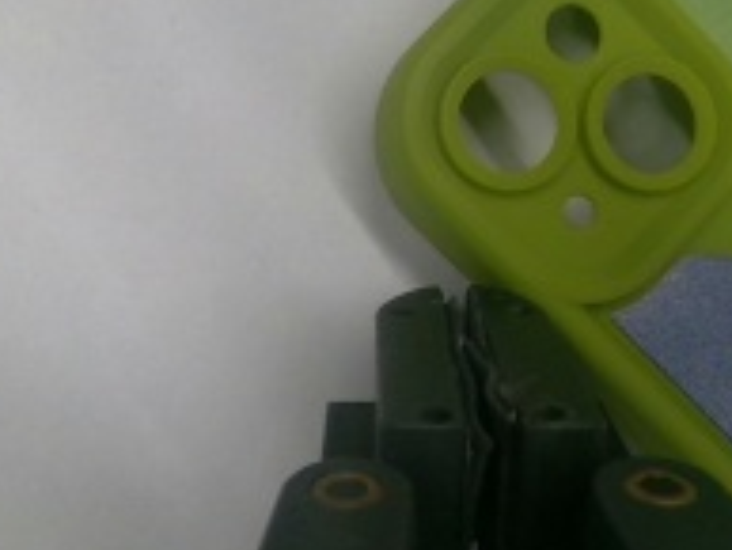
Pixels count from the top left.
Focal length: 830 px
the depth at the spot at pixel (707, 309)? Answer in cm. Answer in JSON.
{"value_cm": 10.5}
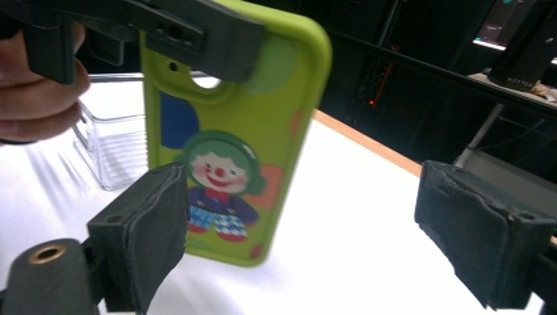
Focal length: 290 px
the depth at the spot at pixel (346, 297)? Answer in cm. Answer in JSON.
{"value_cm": 22.4}
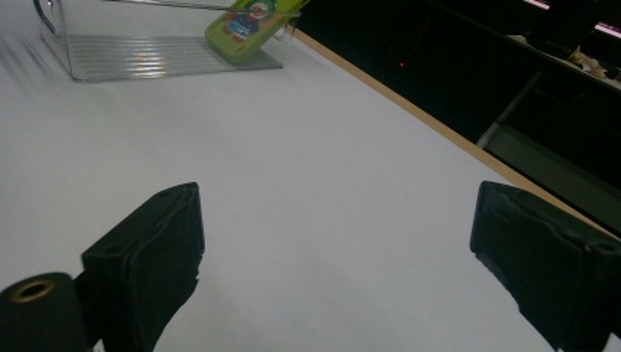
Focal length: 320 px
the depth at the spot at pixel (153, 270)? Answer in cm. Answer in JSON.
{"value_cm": 6.6}
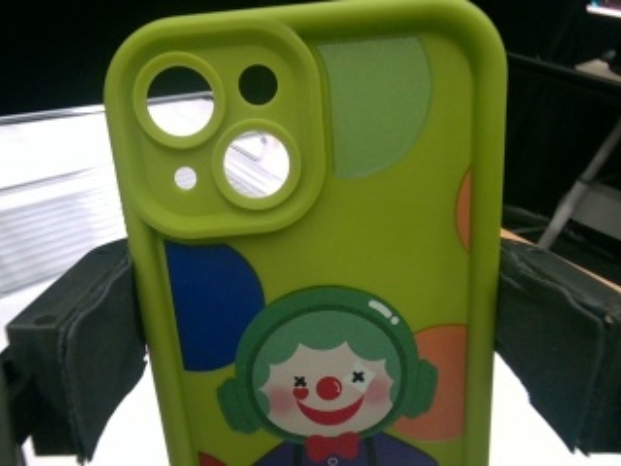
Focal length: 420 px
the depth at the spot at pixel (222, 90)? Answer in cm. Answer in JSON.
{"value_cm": 7.6}
